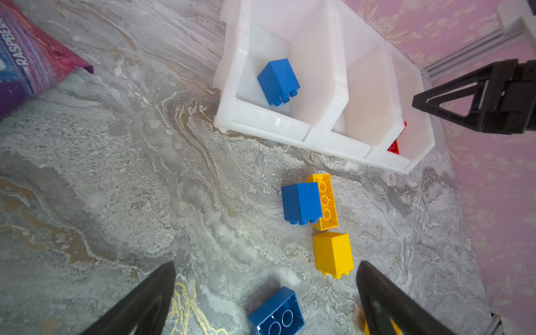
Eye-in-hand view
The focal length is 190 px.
Query: Would the tool's pointing direction hit within 32 millimeters of the blue lego seen at (x=278, y=80)? (Y/N)
Result: N.
Query: Are my fingertips within 80 millimeters of the yellow lego seen at (x=332, y=247)? (Y/N)
Result: N.
Query: How much further along its pointing direction must the tool tip go to reach the level of the blue brick seen at (x=302, y=207)?
Result: Approx. 101 millimeters.
